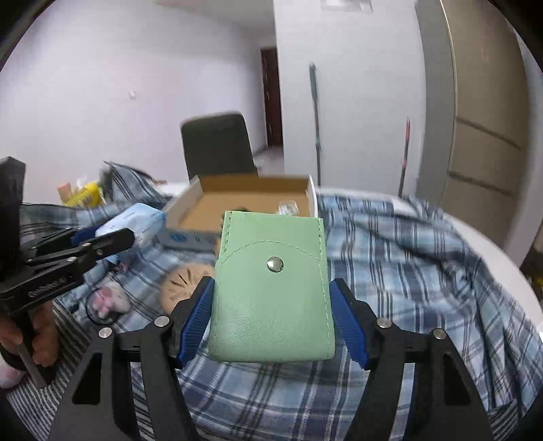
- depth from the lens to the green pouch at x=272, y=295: 11.2 cm.
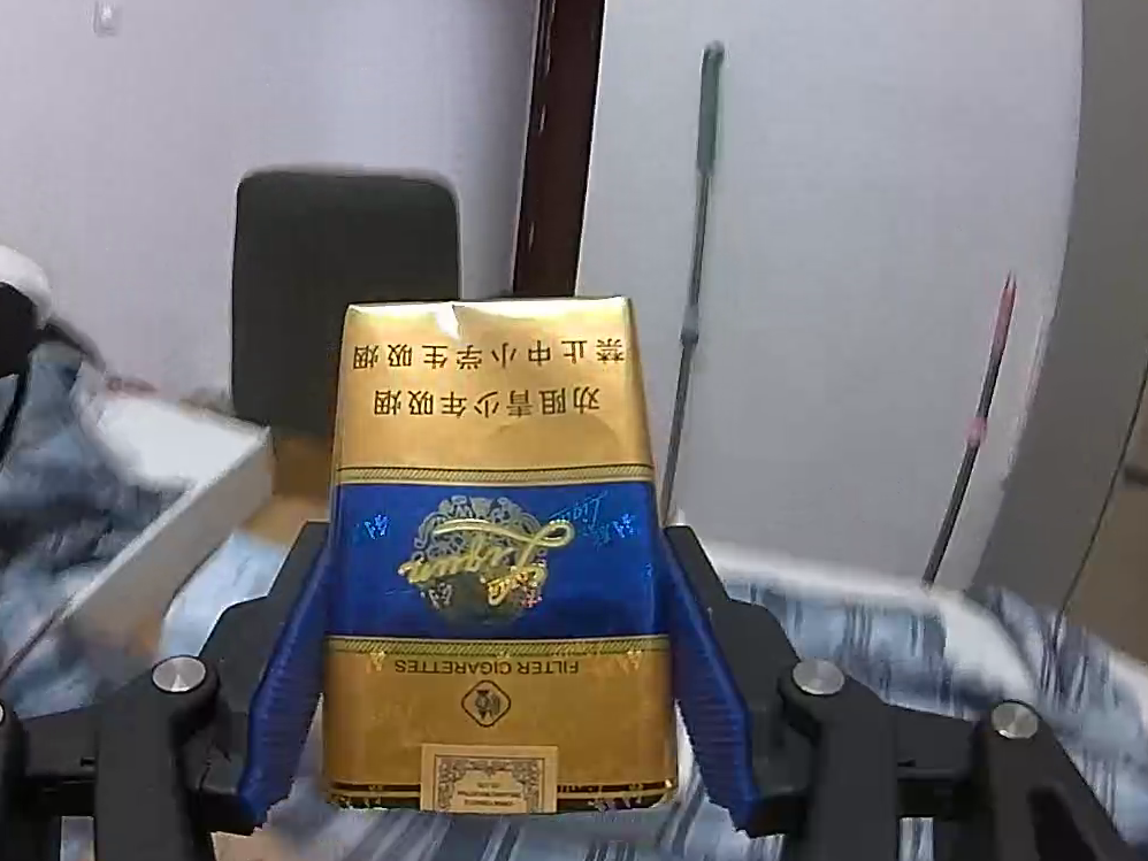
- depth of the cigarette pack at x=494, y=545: 10.6 cm.
